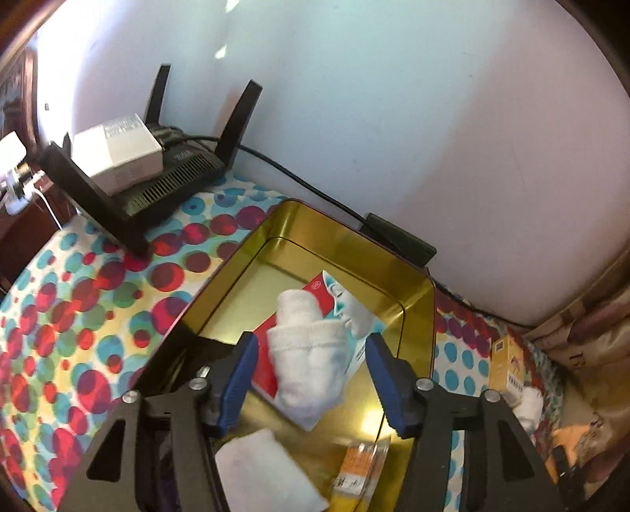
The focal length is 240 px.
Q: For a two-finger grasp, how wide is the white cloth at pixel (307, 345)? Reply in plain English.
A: 40 millimeters wide.
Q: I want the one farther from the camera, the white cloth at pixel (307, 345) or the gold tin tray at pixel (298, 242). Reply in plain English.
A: The gold tin tray sits farther back.
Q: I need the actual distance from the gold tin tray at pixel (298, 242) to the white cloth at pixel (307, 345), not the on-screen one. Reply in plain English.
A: Looks like 126 millimeters.
